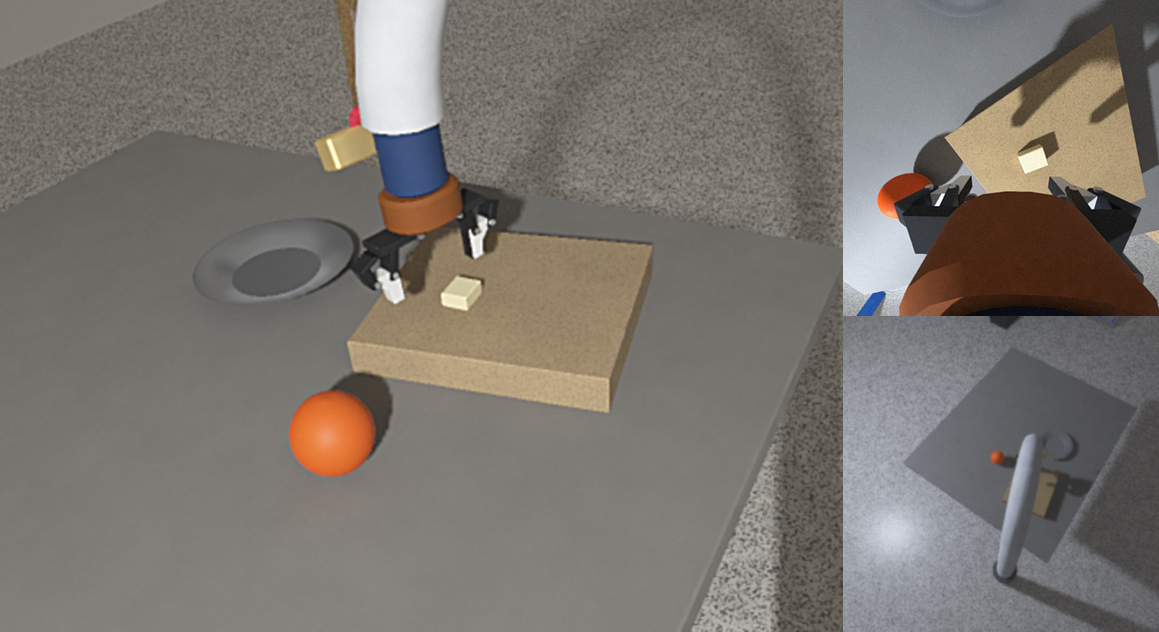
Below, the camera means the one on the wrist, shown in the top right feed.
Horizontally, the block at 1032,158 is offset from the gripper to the right.
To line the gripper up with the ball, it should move 12.0 cm to the left and 2.5 cm down.
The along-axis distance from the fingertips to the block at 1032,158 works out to 2.7 cm.
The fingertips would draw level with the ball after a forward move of 2.0 cm.
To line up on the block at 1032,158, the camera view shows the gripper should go up.
